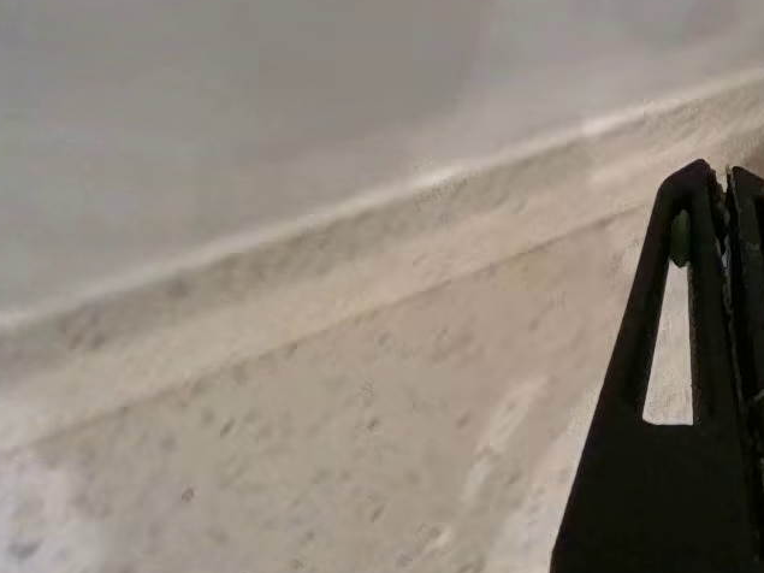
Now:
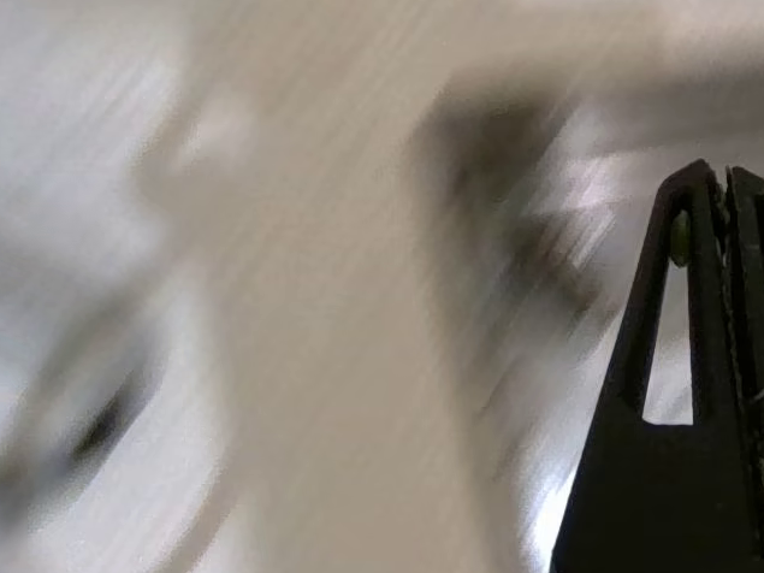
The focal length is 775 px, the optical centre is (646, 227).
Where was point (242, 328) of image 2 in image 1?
out of view
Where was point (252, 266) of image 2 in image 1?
out of view
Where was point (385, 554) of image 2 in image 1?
out of view
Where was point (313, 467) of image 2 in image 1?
out of view
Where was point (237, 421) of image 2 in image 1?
out of view
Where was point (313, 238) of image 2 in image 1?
out of view
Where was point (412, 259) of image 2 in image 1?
out of view
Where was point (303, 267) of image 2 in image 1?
out of view
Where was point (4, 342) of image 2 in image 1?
out of view
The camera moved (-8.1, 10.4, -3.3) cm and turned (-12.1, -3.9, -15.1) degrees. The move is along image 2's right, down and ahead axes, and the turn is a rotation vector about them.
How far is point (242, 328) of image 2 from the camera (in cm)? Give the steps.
Same point in image 1: out of view, so can't triangulate
Depth ≈ 20.5 cm
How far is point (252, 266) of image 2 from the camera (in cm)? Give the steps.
Same point in image 1: out of view, so can't triangulate
Depth ≈ 20.7 cm
